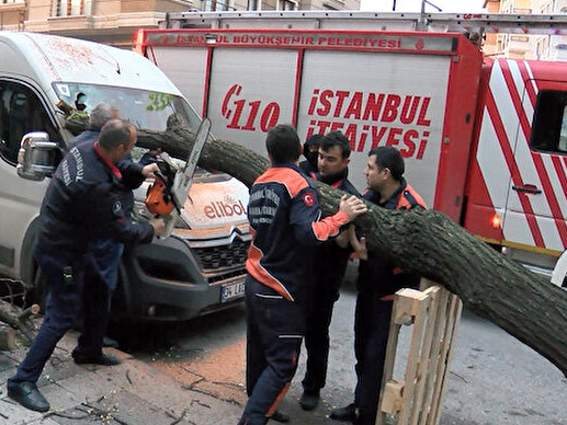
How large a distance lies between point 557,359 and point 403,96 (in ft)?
13.6

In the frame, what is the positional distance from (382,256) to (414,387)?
0.71 meters

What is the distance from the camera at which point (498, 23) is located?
719 centimetres

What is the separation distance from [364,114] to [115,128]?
3728 millimetres

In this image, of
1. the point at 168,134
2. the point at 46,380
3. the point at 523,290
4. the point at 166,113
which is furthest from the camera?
the point at 166,113

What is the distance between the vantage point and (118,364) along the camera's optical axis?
4134 mm

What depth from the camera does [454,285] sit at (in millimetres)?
3052

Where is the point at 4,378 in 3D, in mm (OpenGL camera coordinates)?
(-1627, -971, -3644)

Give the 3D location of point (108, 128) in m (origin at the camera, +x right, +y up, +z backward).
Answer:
(-0.97, 0.46, -3.46)

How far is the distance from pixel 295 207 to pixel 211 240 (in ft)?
5.24

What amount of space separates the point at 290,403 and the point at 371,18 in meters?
5.01

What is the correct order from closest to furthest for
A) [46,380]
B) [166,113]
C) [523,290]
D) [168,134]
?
[523,290], [46,380], [168,134], [166,113]

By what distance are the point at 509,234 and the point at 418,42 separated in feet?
6.84

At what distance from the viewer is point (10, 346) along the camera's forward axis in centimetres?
374

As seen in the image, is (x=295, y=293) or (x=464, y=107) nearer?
(x=295, y=293)

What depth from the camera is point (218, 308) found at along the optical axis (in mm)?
4782

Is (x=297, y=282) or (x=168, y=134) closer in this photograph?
(x=297, y=282)

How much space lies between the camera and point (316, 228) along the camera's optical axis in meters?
3.09

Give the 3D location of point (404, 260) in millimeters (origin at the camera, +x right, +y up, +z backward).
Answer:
(598, -237, -3213)

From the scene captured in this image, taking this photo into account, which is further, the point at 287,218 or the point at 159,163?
the point at 159,163

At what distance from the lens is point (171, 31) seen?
813cm

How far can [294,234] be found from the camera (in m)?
3.22

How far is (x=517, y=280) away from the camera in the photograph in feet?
9.65
